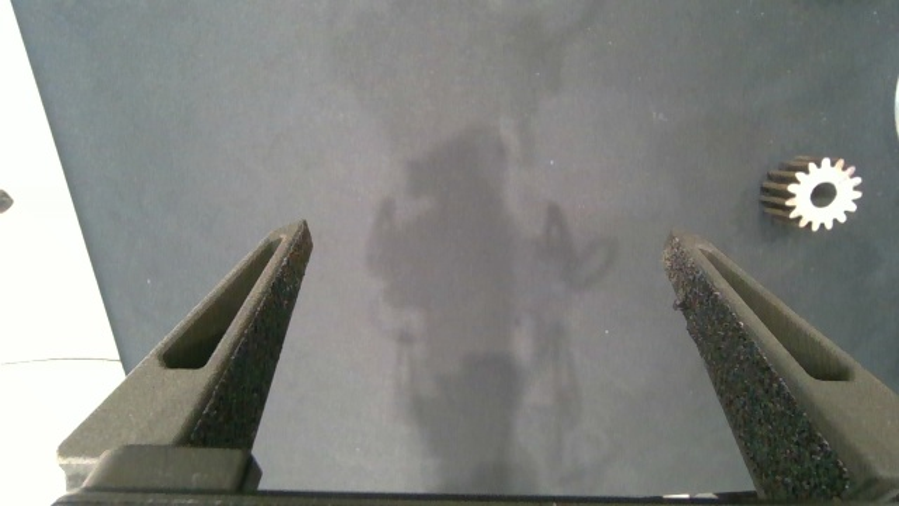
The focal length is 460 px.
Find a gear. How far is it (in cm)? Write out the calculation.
Pixel: (797, 190)
Edges: (808, 222), (814, 159)
Size in the image = √((814 − 808)² + (222 − 159)²) = 63 px
True size ≈ 3.6 cm
Distance from the camera = focal length × true size / size in the image = 460 × 3.6 / 63 = 26.3 cm
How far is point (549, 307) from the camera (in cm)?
31.0
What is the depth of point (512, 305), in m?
0.31
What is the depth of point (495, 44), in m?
0.27
